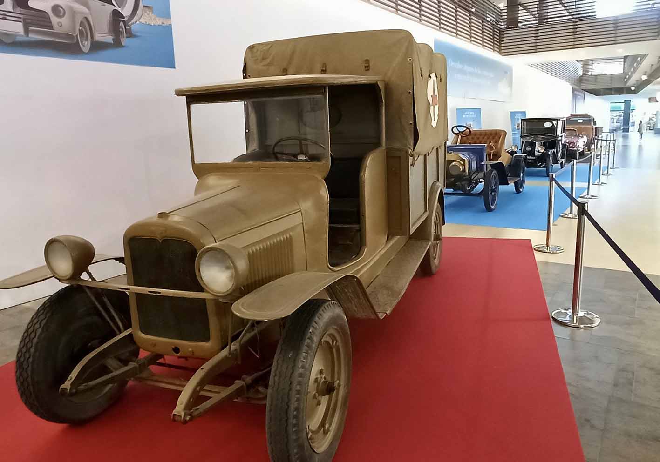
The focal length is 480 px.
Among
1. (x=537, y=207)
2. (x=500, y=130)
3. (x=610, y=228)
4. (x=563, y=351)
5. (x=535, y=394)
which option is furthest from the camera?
(x=500, y=130)

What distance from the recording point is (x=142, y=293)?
216 cm

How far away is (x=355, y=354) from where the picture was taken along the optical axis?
10.6 feet

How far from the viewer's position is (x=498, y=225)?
7230mm

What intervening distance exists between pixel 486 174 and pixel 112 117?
610 cm

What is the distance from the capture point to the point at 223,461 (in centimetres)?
221

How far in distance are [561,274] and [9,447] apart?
472 cm

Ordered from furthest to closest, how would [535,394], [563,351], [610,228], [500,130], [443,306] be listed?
[500,130]
[610,228]
[443,306]
[563,351]
[535,394]

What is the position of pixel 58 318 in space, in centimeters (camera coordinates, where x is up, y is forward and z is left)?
(-43, 235, 134)

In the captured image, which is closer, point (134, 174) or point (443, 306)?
point (443, 306)

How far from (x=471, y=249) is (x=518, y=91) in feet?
47.5

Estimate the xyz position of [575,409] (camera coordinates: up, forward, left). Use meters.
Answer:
(-0.98, 2.62, -1.35)

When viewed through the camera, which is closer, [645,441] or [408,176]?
[645,441]

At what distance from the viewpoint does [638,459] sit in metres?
2.21

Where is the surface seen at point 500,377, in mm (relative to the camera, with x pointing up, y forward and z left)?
(-877, 2859, -1025)

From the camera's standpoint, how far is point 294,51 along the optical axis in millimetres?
3627

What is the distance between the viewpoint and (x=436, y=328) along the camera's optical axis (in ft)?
11.7

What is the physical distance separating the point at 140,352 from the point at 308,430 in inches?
69.0

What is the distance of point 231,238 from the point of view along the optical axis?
7.07 ft

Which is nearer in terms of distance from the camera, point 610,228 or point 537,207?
point 610,228

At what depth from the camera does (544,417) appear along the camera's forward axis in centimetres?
245

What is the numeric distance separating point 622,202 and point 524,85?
37.5ft

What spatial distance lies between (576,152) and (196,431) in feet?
30.5
